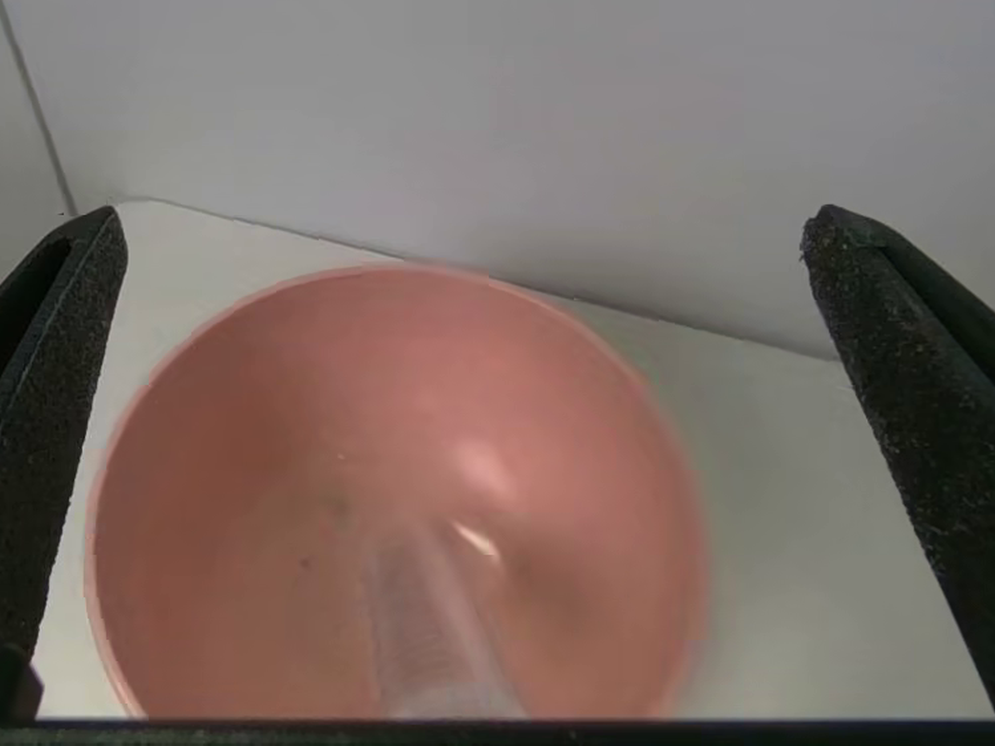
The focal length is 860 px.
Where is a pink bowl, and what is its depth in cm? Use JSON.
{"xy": [388, 396], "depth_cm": 27.9}
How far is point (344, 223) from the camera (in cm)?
35.2
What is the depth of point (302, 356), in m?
0.267
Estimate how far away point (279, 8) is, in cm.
27.8
